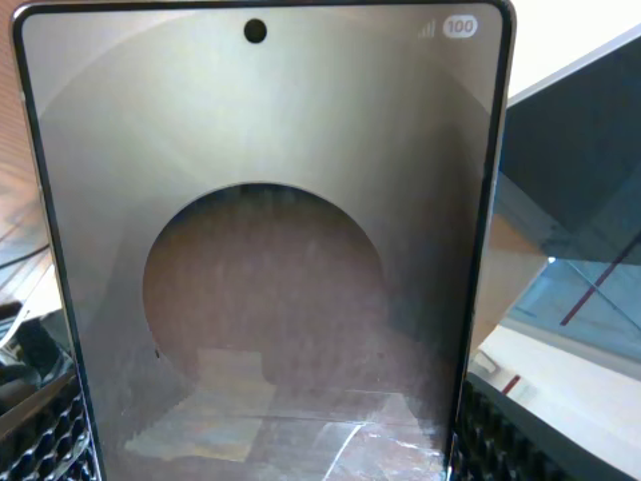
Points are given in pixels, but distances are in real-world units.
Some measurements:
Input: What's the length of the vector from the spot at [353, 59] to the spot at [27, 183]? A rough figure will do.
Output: About 46 cm.
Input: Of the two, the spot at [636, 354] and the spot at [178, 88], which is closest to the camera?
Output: The spot at [178, 88].
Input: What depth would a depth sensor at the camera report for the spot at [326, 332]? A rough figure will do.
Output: About 9 cm.
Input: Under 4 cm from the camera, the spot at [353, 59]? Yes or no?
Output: No.
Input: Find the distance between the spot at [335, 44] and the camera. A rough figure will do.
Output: About 7 cm.
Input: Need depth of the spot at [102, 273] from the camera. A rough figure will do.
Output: About 8 cm.
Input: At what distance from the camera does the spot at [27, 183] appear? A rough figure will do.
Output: About 41 cm.
